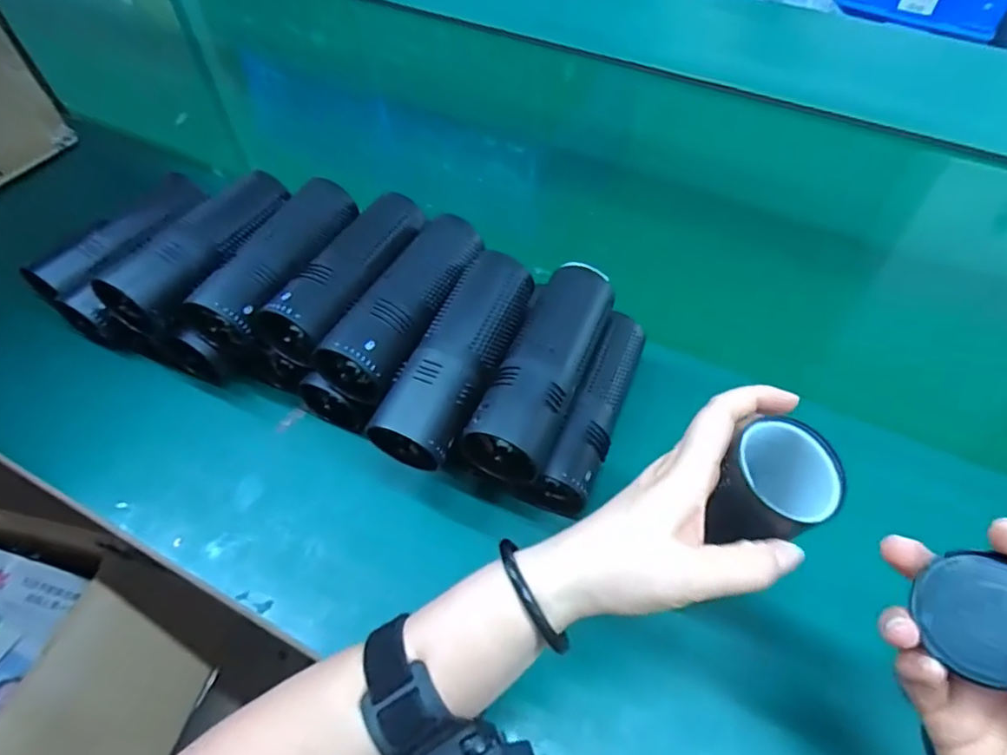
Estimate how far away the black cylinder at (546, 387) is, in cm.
41.8
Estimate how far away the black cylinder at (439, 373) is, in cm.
41.6
